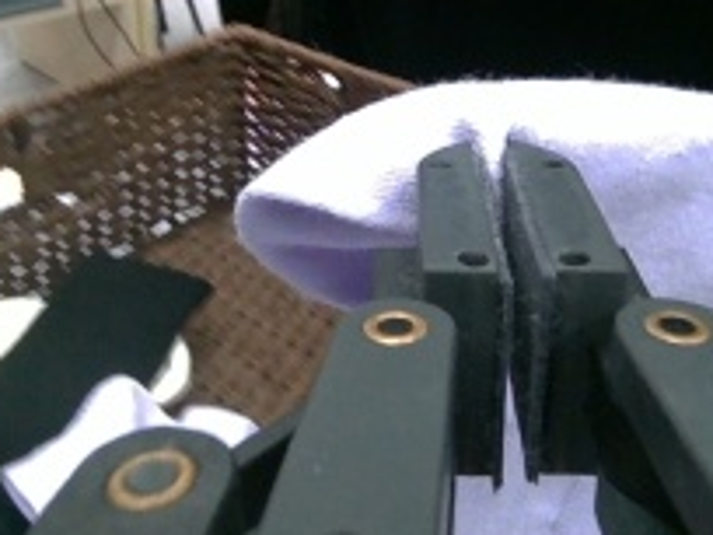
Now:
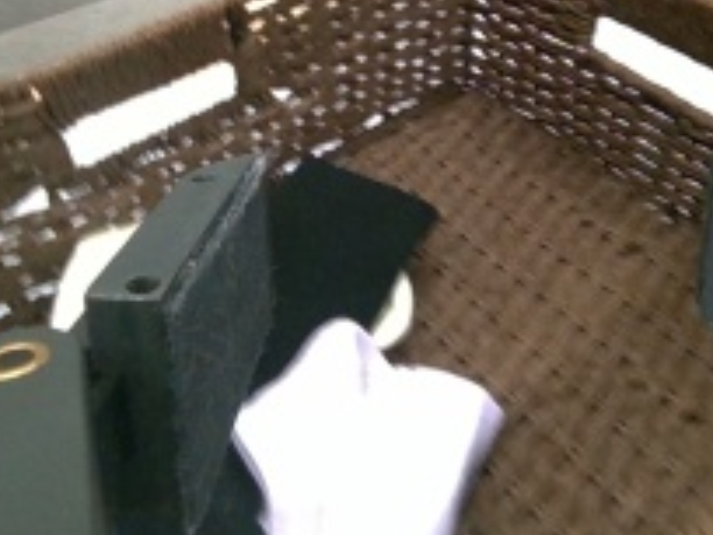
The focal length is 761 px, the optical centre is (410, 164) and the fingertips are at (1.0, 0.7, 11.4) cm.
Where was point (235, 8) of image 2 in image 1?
[18, 120]
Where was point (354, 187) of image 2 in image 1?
[134, 272]
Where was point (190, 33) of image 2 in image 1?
out of view
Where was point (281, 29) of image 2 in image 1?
[64, 140]
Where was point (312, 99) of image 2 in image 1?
[97, 204]
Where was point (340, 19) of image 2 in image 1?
[120, 132]
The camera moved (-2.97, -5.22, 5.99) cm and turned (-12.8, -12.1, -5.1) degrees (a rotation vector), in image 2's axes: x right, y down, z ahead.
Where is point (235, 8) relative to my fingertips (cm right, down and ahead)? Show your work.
In image 1: (18, 120)
Lens distortion: small
Without the rotation = (18, 120) rotated by (12.8, 12.1, 5.1) degrees = (205, -72)
Disparity in y = -72 - 8 = -80 px
Pixels from centre = -72 - 164 = -236 px
Depth = (focal length · move down - pixels from centre · move ahead) / disparity = (761 · (-5.22) - (-236) · 5.99) / (-80) = (-3972.42 - (-1413.64)) / (-80) = -2558.78 / (-80) = 32.0 cm
Right of the camera = (x - centre x) · depth / focal length = (235 - 410) · 32.0 / 761 = -7.4 cm
Down from the camera = (y - centre y) · depth / focal length = (8 - 164) · 32.0 / 761 = -6.6 cm
Offset = (right, down, depth) - fingertips = (-7.4, -6.6, 32.0) - (1.0, 0.7, 11.4) = (-8.4, -7.3, 20.6) cm
Between the fingers? no
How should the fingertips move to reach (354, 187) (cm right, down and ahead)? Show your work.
In image 1: (134, 272)
Lens distortion: small
Without the rotation = (134, 272) rotated by (12.8, 12.1, 5.1) degrees = (306, 83)
Disparity in y = 83 - 187 = -104 px
Pixels from centre = 83 - 164 = -81 px
Depth = (focal length · move down - pixels from centre · move ahead) / disparity = (761 · (-5.22) - (-81) · 5.99) / (-104) = (-3972.42 - (-485.19)) / (-104) = -3487.23 / (-104) = 33.5 cm
Right of the camera = (x - centre x) · depth / focal length = (354 - 410) · 33.5 / 761 = -2.5 cm
Down from the camera = (y - centre y) · depth / focal length = (187 - 164) · 33.5 / 761 = 1.0 cm
Offset = (right, down, depth) - fingertips = (-2.5, 1.0, 33.5) - (1.0, 0.7, 11.4) = (-3.5, 0.3, 22.1) cm
Between the fingers? no
